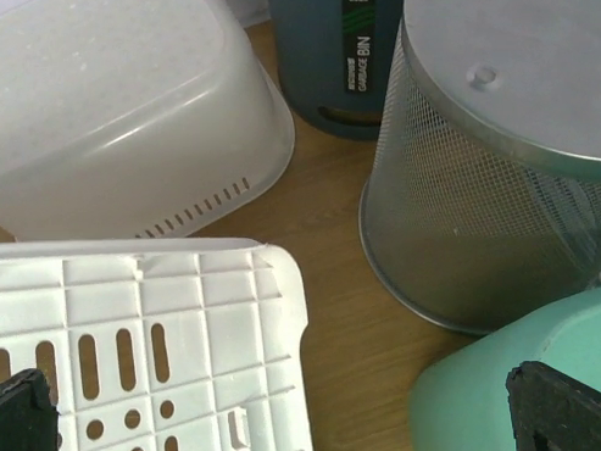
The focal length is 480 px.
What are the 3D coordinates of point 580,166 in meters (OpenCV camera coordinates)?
(0.124, -0.026, 0.215)

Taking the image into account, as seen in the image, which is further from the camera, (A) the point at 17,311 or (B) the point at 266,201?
(B) the point at 266,201

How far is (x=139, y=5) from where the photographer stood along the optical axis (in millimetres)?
451

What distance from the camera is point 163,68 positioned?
41.6 centimetres

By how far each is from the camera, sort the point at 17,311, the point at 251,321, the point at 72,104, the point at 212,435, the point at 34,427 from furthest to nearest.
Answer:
the point at 72,104 > the point at 251,321 > the point at 212,435 > the point at 17,311 > the point at 34,427

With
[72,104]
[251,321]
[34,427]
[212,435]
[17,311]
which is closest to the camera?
[34,427]

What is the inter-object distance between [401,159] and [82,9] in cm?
35.9

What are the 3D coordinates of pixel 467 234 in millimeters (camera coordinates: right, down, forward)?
(107, 6, 312)

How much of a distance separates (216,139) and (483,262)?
10.49 inches

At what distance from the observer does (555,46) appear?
0.230m

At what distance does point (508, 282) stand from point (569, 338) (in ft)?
0.517

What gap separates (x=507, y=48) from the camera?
0.233 m

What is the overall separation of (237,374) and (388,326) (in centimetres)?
21.5

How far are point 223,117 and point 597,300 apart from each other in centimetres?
34.2

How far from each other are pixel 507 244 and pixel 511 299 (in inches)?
3.66

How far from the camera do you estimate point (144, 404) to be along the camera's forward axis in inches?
9.32

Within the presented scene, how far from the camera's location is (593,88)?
22.0cm

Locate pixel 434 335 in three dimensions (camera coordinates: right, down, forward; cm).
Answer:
(12.3, 10.2, 44.4)

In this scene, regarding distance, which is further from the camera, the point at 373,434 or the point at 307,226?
the point at 307,226

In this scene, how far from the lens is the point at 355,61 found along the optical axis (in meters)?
0.433

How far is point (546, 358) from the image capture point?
0.191 meters

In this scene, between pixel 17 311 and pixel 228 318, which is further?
pixel 228 318

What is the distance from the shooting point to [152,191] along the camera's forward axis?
1.565 feet
